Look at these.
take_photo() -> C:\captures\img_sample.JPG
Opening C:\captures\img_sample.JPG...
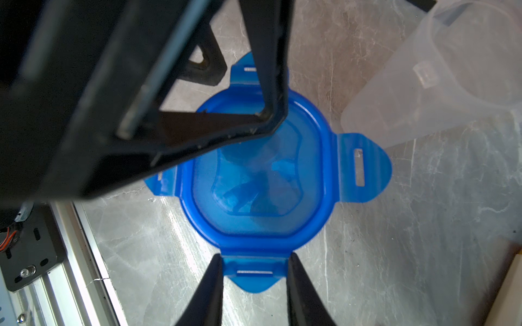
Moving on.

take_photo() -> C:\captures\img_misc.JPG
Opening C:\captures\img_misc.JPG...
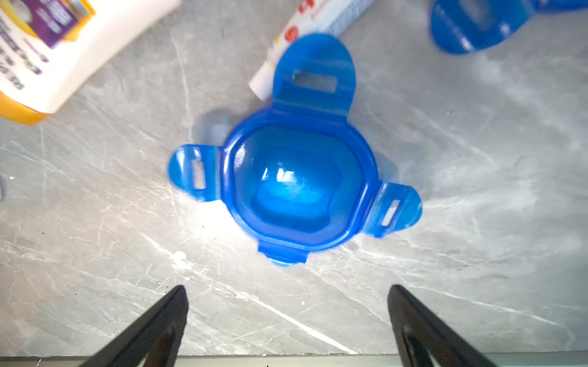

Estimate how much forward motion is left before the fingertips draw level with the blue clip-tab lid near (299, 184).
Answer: 3.4 centimeters
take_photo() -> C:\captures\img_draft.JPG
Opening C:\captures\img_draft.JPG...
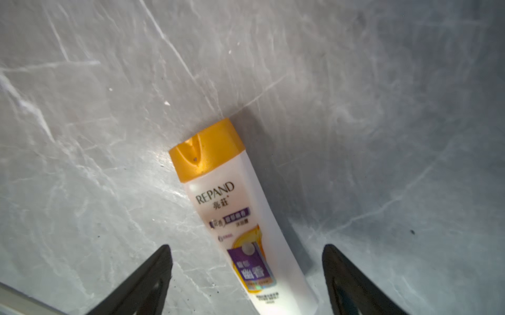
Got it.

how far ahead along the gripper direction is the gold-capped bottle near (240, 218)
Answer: 0.6 centimeters
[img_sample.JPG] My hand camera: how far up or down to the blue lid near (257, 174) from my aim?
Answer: Up 4.0 centimeters
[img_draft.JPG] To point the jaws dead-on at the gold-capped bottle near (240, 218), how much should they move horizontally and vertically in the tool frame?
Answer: Left 0.4 centimeters / up 1.8 centimeters
